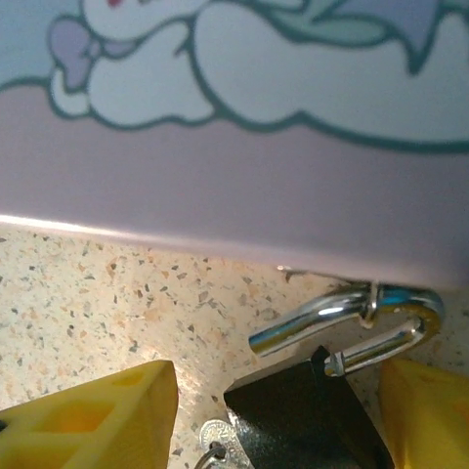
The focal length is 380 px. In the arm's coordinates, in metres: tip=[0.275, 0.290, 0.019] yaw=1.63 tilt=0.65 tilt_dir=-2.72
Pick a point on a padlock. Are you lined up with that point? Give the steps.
Padlock: pixel (297, 415)
Where the gripper would land if lowered straight down: (277, 380)
Gap right in the picture ≈ 0.006 m
Gap up in the picture ≈ -0.006 m
Picture right, in the arm's axes = (cos(yaw), sin(yaw)) = (cos(1.63), sin(1.63)) = (-0.059, 0.998)
Picture up, in the arm's axes = (-sin(yaw), cos(yaw)) = (-0.998, -0.059)
Move = gap right × picture right + gap up × picture up = 0.006 × (-0.059, 0.998) + (-0.006) × (-0.998, -0.059) = (0.006, 0.006) m
New position = tip + move = (0.275, 0.290) + (0.006, 0.006) = (0.281, 0.296) m
Length of the move = √(0.006² + 0.006²) = 0.008 m
Lined up (within 0.02 m)? 0.008 < 0.02, so yes
